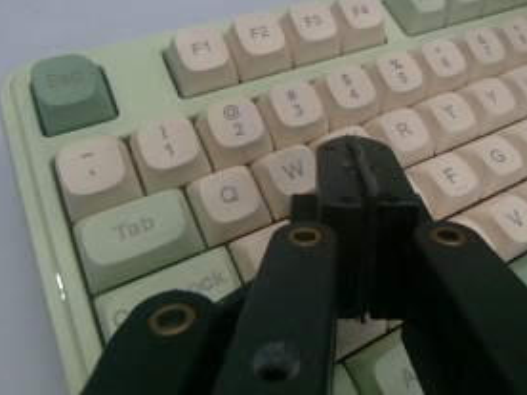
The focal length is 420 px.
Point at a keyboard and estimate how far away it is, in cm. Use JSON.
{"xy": [499, 65], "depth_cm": 14.8}
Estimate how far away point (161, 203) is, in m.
0.101
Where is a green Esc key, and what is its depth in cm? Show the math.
Pixel: (69, 86)
Opposite edges: (61, 57), (81, 126)
Span in the image = √((81 − 61)² + (126 − 57)²) = 72 px
True span ≈ 1.9 cm
Distance = focal length × true span / span in the image = 420 × 1.9 / 72 = 11.1 cm
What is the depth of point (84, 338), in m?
0.090
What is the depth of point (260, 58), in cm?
12.7
